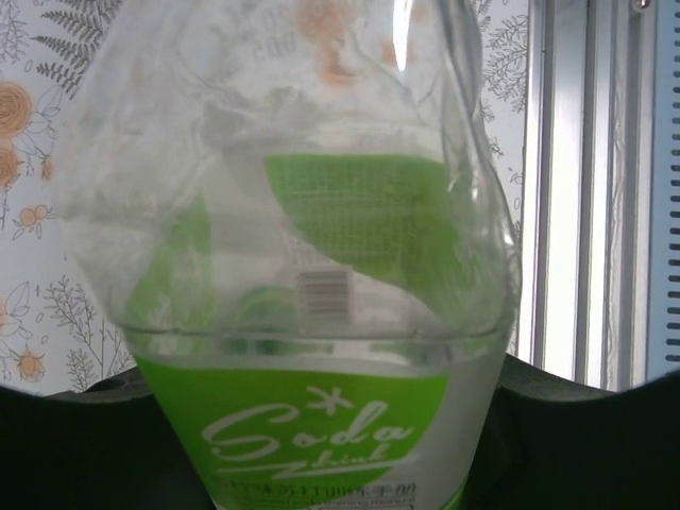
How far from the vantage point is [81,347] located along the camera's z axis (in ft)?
0.944

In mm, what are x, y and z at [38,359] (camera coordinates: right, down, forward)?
(-208, 72, 287)

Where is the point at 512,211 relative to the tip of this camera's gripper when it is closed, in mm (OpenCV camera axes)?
(122, -49, 140)

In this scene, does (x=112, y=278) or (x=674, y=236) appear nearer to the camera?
(x=674, y=236)

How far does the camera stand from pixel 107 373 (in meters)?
0.286

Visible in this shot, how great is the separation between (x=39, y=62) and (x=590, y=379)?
45.0cm

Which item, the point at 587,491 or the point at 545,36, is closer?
the point at 587,491

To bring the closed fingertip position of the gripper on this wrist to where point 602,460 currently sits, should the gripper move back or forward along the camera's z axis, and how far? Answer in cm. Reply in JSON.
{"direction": "back", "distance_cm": 11.9}

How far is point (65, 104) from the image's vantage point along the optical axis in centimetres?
29.6

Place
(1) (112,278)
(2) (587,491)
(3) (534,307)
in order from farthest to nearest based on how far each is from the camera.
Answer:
(1) (112,278)
(3) (534,307)
(2) (587,491)

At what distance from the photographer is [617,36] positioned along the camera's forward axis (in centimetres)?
29.5

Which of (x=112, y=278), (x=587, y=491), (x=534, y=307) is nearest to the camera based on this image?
(x=587, y=491)

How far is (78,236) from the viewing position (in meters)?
0.335

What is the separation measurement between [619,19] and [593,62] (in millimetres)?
36

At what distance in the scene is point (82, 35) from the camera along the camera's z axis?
29.8 cm

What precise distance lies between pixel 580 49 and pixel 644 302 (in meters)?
0.184

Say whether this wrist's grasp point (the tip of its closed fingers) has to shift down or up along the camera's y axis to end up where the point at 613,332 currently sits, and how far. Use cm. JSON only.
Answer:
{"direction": "down", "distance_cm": 3.4}

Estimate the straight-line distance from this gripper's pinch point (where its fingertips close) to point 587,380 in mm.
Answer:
229

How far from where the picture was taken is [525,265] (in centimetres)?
28.8

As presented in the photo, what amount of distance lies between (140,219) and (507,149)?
0.947ft

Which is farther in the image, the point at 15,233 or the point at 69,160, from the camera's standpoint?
the point at 69,160

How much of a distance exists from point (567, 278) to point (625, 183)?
0.260ft

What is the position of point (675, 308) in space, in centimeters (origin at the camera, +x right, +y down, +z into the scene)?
(23.5, 3.7, 28.6)

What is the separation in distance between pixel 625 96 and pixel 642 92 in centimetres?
1.2

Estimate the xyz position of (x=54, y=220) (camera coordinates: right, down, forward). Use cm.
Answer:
(-19.9, -2.5, 29.2)

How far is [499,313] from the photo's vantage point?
12.60 inches

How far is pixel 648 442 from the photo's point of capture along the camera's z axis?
0.099 feet
